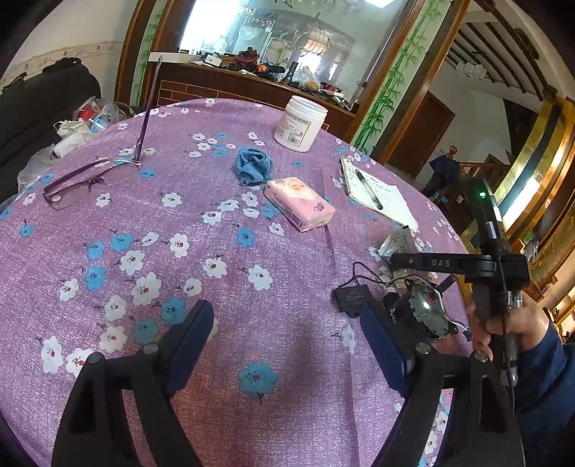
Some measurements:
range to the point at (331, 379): 5.5 inches
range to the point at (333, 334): 6.7 inches
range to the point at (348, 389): 5.4 inches
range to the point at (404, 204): 18.1 inches
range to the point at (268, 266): 7.8 inches
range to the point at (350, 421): 4.6 inches
